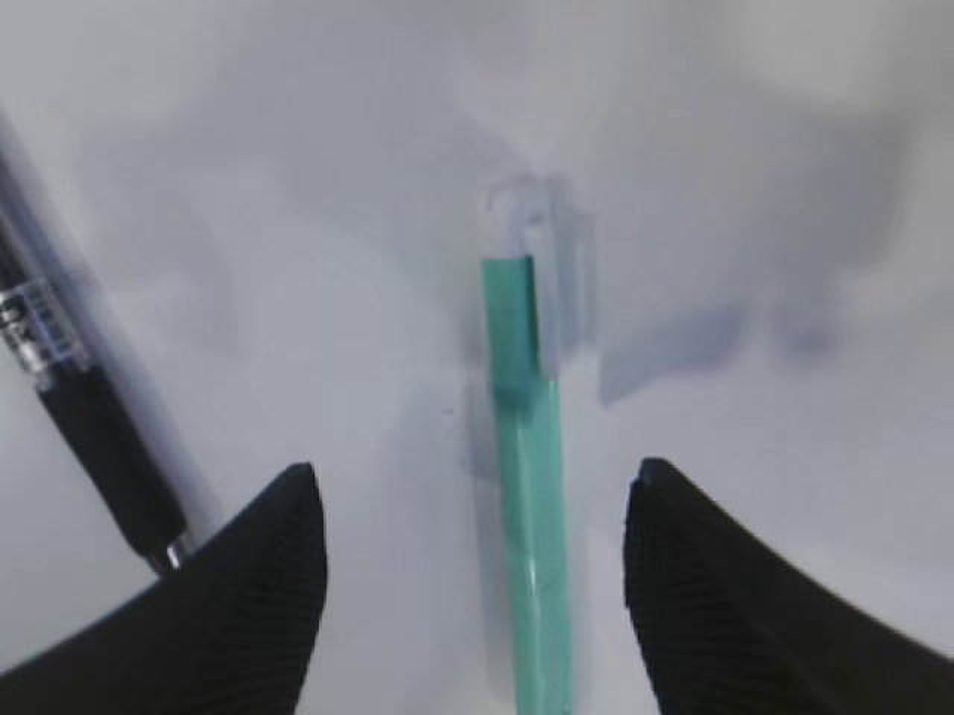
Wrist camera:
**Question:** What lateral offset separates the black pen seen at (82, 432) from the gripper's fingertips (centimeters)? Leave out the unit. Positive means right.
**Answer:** -7.5

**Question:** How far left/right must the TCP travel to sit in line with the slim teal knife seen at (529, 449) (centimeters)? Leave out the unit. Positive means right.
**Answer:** 1.2

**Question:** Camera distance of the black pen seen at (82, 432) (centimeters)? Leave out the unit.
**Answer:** 14.2

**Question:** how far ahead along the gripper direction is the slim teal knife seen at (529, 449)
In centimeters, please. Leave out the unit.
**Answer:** 2.1

